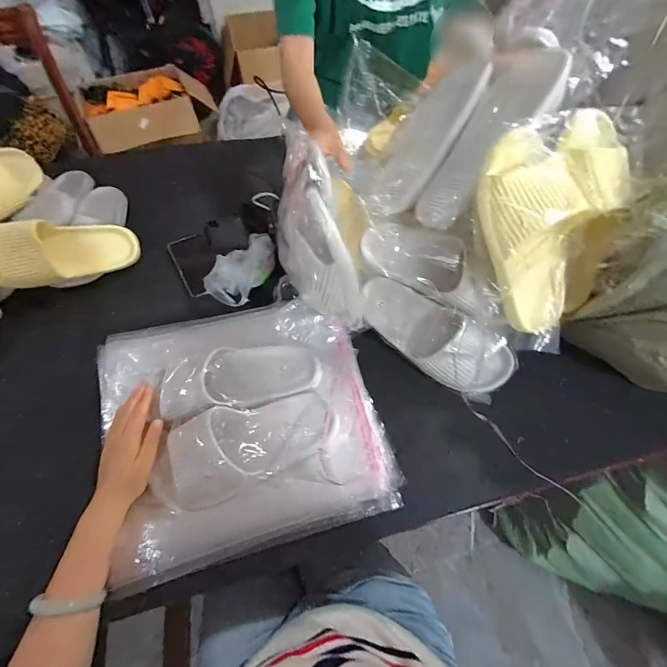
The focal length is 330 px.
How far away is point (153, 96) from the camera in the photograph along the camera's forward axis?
6.914 ft

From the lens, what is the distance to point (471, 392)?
1.707 feet

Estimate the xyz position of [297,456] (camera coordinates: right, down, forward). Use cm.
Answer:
(-5.0, 17.1, 46.2)

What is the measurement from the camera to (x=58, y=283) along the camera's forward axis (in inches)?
23.92

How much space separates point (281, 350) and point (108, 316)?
0.416 m

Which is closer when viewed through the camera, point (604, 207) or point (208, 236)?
point (604, 207)

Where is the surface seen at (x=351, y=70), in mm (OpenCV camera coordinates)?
(39, -571, 725)

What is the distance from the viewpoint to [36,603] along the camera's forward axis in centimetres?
35.7

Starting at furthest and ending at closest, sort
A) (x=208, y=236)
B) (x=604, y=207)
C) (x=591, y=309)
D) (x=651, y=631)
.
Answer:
1. (x=651, y=631)
2. (x=208, y=236)
3. (x=591, y=309)
4. (x=604, y=207)

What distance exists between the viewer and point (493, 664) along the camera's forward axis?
3.250 ft

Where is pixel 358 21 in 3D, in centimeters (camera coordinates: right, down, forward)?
(5.4, -66.5, 71.2)

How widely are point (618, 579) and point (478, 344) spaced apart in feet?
2.995

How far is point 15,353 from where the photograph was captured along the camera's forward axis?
0.593 m

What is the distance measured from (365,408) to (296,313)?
0.633 ft

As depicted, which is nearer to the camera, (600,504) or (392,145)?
(392,145)

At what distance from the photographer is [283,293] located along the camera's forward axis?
574mm

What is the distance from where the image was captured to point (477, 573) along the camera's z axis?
108.9cm

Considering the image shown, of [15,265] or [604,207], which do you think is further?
[15,265]

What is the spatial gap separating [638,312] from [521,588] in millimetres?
1084

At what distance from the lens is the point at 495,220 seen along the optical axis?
401 millimetres

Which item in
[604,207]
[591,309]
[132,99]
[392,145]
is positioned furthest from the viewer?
[132,99]

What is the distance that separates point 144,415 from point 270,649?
1.096 feet

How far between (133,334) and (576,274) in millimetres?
677
